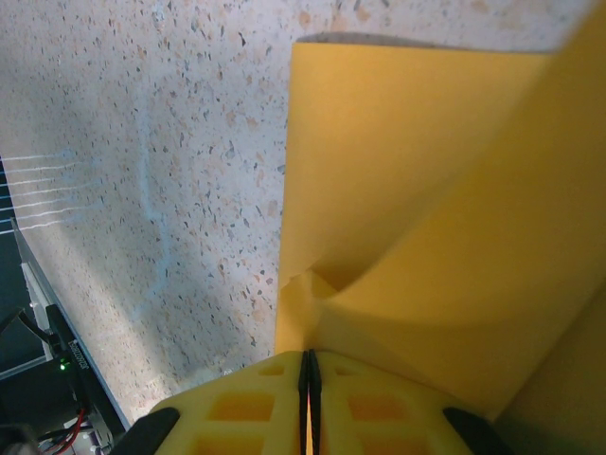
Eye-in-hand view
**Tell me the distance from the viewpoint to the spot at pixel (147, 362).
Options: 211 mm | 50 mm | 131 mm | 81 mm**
211 mm

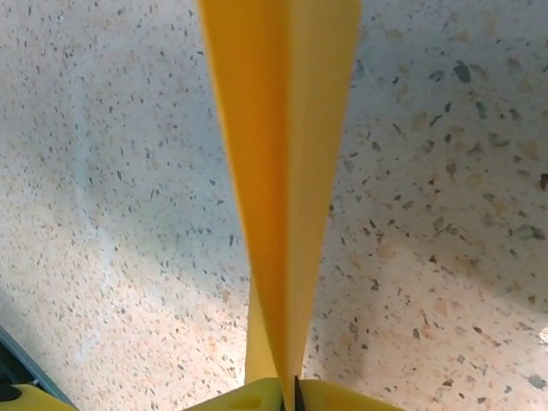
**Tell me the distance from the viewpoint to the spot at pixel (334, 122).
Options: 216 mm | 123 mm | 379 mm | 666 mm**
123 mm

